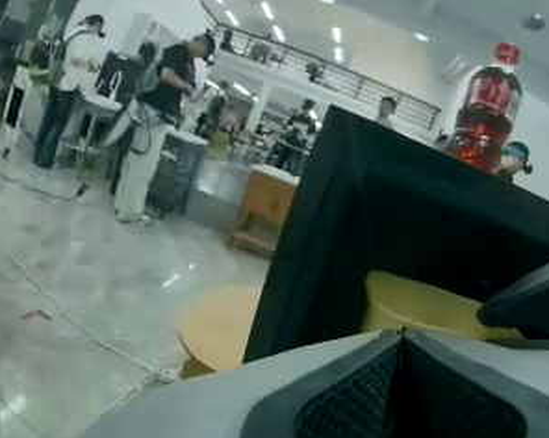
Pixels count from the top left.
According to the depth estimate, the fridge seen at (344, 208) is 0.177 meters from the camera.
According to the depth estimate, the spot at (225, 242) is 2.750 meters from the camera.
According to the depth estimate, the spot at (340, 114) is 0.166 meters from the camera.
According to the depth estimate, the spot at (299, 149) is 3.900 meters from the camera.
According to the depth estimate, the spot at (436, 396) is 0.075 meters from the camera.
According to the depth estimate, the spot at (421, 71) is 3.481 meters from the camera.
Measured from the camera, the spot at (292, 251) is 0.190 meters away.
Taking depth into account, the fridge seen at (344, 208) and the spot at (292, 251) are 0.045 meters apart.
